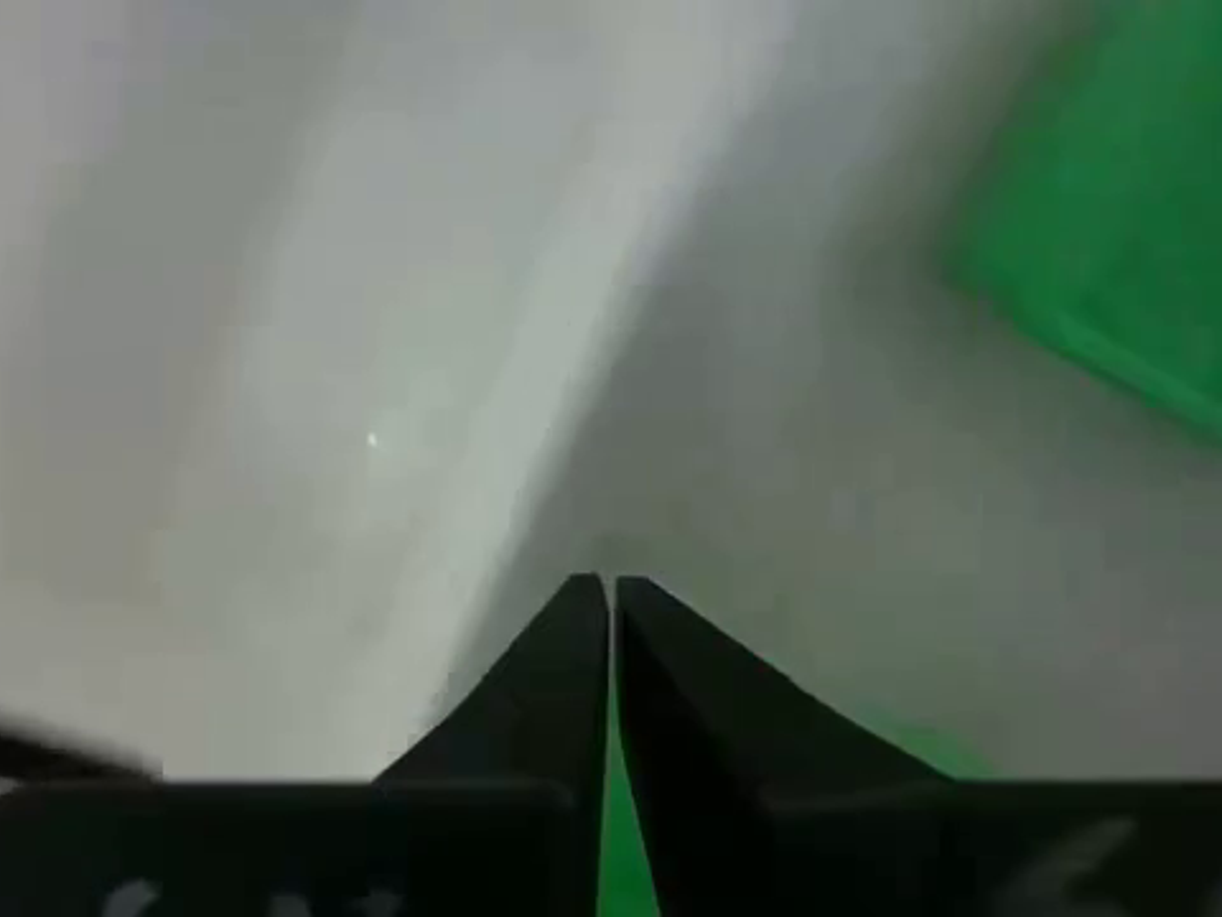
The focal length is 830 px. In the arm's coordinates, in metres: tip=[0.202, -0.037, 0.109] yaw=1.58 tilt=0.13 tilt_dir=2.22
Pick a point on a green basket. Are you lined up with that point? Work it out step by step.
Green basket: pixel (1190, 230)
Going straight down, the gripper lands at: (531, 423)
Gap right in the image ≈ 0.171 m
Gap up in the image ≈ 0.048 m
Image right, in the arm's axes = (cos(yaw), sin(yaw)) = (cos(1.58), sin(1.58)) = (-0.009, 1.000)
Image up, in the arm's axes = (-sin(yaw), cos(yaw)) = (-1.000, -0.009)
Move = gap right * image right + gap up * image up = 0.171 * (-0.009, 1.000) + 0.048 * (-1.000, -0.009) = (-0.050, 0.171) m
New position = tip + move = (0.202, -0.037) + (-0.050, 0.171) = (0.152, 0.134) m
Distance to move = sqrt((-0.050)^2 + 0.171^2) = 0.178 m
Lined up (within 0.02 m)? 0.178 >= 0.02, so no
